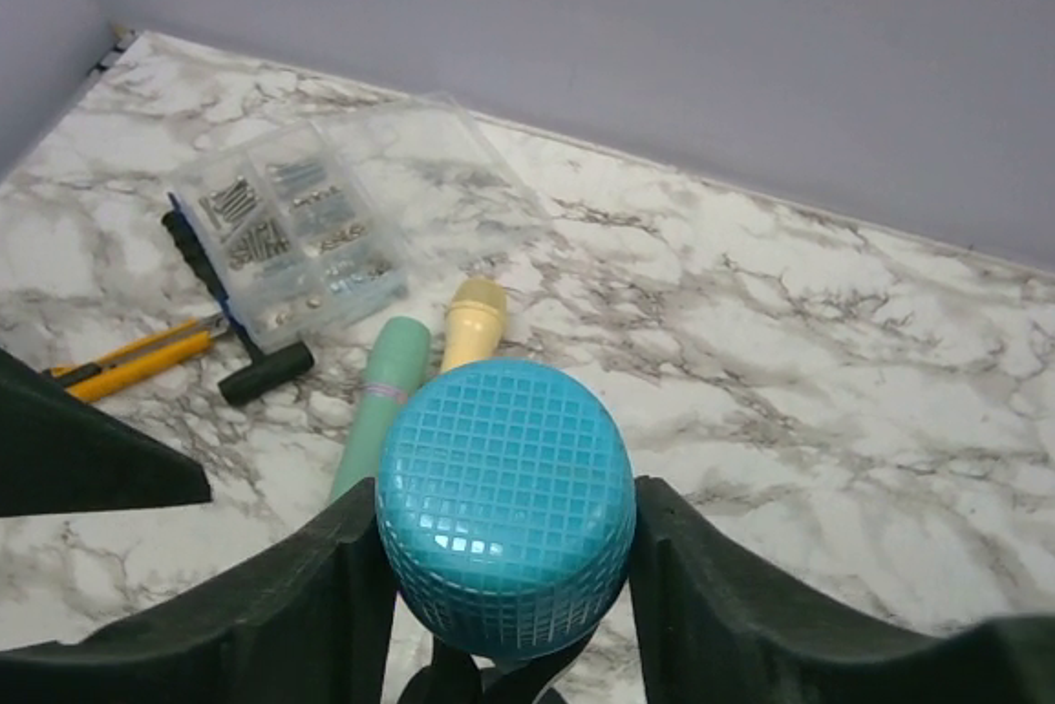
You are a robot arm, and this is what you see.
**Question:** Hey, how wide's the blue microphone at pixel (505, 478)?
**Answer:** Approx. 4.2 centimeters.

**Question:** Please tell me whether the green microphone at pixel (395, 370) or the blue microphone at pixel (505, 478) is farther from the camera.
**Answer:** The green microphone.

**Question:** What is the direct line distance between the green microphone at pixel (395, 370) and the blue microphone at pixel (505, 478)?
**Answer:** Approx. 43.2 centimeters.

